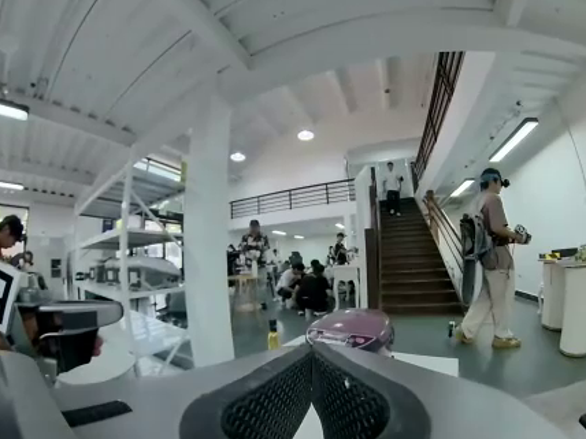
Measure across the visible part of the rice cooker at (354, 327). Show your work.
Real size ≈ 25.6 cm
Endpoints: (315, 321), (393, 334)
Size in the image = √((393 - 315)² + (334 - 321)²) = 79 px
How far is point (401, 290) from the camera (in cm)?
318.7
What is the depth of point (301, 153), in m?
7.779
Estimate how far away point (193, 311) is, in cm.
136.2
